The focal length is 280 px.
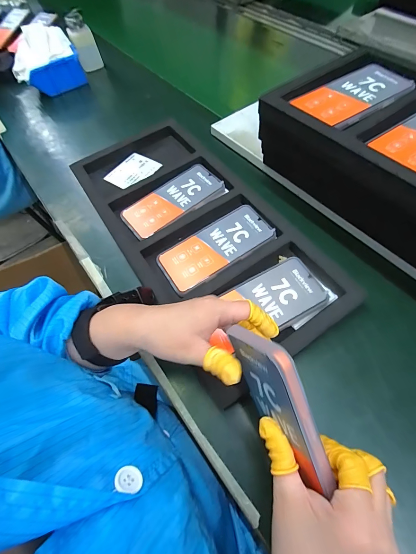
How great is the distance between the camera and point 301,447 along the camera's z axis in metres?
0.19

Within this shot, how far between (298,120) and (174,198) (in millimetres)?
219

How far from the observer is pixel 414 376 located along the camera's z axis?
30.7 centimetres

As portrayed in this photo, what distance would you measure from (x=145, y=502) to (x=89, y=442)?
0.06 metres

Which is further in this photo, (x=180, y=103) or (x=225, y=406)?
(x=180, y=103)

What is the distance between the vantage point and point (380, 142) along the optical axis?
12.00 inches

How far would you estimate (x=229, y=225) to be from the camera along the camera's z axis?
41.5 centimetres

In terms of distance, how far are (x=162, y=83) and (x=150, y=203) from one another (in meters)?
0.40

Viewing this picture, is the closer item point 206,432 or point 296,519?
point 296,519

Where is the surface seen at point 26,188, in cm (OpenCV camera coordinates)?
(-64.6, -31.7, 102.6)

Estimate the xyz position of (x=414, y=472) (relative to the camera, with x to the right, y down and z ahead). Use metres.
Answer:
(0.204, 0.193, 0.264)

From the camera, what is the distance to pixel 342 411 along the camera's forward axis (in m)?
0.30

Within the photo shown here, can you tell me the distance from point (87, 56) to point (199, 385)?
0.83 m

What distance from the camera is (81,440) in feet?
0.68

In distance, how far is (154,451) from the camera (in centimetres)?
23.7

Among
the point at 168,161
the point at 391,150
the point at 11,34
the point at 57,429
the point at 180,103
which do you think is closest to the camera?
the point at 57,429

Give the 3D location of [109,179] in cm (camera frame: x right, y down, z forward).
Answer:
(-18.0, -18.0, 52.0)

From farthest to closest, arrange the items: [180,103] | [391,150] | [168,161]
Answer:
[180,103]
[168,161]
[391,150]

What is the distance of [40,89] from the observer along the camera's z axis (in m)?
0.68

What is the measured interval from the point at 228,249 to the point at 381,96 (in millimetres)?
283

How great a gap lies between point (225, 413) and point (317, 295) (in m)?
0.18

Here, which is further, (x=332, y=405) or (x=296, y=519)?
(x=332, y=405)

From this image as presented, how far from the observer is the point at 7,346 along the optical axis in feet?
0.71
